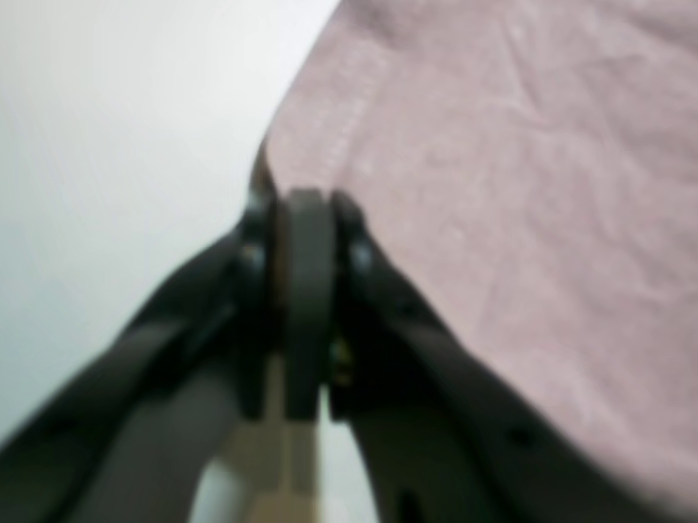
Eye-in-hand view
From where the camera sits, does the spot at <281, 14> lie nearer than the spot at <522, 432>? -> Nope
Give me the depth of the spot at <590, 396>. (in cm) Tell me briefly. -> Depth: 13.6 cm.
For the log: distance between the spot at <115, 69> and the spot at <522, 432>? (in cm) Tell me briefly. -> Looks like 10.0 cm.
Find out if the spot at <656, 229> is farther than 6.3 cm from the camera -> Yep
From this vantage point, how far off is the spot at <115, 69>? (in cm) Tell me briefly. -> About 10.8 cm.
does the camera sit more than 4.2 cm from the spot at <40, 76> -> Yep
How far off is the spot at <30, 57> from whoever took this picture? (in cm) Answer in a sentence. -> That's 10.4 cm.
